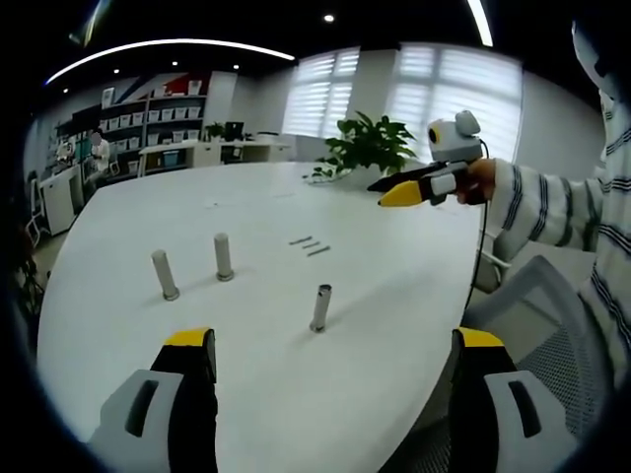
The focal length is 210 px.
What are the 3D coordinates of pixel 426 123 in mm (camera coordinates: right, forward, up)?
(1159, 2043, 1419)

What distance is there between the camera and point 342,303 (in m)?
0.276

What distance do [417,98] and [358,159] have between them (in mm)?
2090

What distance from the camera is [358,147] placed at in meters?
0.842

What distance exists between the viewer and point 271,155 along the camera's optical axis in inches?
115.09

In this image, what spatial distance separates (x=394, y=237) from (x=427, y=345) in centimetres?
31.2

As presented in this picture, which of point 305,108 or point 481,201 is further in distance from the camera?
point 305,108

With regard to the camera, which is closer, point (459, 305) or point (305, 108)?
point (459, 305)

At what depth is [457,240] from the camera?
23.14 inches

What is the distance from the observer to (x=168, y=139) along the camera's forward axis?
317.0 centimetres

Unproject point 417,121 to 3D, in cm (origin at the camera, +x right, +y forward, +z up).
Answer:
(107.2, 210.8, 147.1)

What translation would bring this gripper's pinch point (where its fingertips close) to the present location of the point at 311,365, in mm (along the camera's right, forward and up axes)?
(-23, 69, -66)

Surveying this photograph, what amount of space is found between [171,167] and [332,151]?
4530 mm

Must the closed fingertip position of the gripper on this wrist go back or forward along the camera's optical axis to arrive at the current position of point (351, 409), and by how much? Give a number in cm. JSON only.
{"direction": "forward", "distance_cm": 3.0}

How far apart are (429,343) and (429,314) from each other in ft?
0.192

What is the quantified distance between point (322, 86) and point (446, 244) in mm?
3704

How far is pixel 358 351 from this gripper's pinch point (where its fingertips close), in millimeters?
117

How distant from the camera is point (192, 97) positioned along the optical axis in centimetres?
303.5

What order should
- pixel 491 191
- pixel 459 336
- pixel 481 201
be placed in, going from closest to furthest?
1. pixel 459 336
2. pixel 491 191
3. pixel 481 201

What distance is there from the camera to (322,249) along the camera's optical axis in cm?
39.0

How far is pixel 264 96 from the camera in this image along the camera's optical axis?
13.415ft

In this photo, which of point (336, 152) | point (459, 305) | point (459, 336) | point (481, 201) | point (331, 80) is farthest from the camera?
point (331, 80)

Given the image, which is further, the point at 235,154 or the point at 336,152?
the point at 235,154

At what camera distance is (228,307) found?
0.741 feet

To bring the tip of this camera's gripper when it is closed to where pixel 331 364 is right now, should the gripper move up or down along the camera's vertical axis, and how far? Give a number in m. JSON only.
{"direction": "down", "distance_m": 0.068}

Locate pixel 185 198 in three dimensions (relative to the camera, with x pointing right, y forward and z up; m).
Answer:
(-0.422, 0.497, 0.125)

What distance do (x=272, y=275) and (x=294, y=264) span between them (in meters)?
0.046
